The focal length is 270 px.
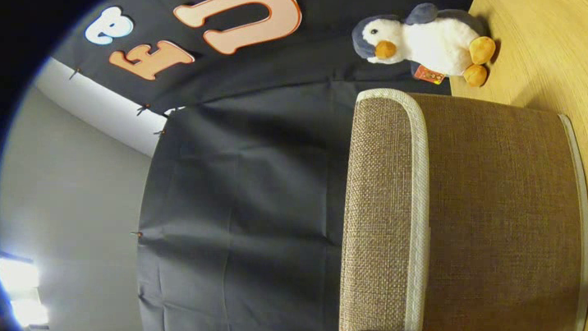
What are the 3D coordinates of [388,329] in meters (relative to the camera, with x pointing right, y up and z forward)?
(0.041, -0.091, 0.102)

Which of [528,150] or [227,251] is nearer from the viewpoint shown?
[528,150]

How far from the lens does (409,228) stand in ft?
0.389

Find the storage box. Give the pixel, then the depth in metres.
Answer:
[493,238], 0.120 metres

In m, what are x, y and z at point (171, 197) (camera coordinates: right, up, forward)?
(-0.615, -0.135, 1.231)

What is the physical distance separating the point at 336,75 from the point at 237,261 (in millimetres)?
846

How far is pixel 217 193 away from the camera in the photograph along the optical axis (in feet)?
3.596

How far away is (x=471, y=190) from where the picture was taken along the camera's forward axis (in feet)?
0.443

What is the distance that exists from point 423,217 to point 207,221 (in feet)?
3.478

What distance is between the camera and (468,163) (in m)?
0.142

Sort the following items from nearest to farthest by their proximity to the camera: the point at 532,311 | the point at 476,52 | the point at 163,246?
the point at 532,311, the point at 476,52, the point at 163,246

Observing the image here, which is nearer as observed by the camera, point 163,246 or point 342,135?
point 342,135

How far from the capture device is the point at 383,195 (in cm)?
13.1

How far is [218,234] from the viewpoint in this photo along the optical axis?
1.012 m

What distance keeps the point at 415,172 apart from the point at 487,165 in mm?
59

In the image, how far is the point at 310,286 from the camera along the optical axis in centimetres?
77.8

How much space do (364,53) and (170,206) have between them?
1.142 meters

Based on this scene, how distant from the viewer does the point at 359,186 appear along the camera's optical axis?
0.453 feet
